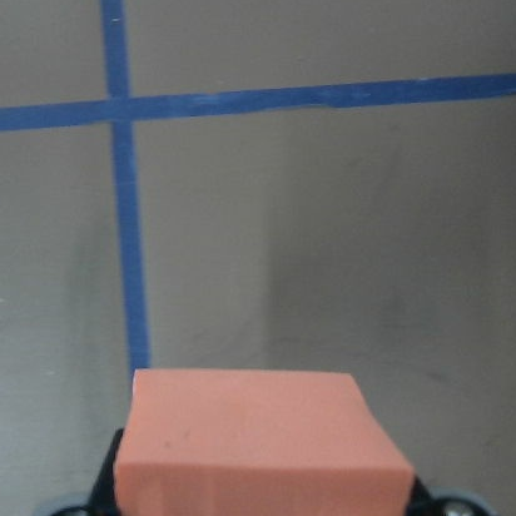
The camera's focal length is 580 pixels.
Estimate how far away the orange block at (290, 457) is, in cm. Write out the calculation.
Physical span ≈ 5.9 cm
Endpoints: (117, 457), (403, 457)
Span in pixels = 403 − 117 = 286 px
Depth = focal length × physical span ÷ span in pixels = 580 × 5.9 ÷ 286 = 12.0 cm
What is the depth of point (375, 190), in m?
0.25
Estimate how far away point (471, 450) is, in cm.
25.8
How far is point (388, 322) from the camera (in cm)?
25.5
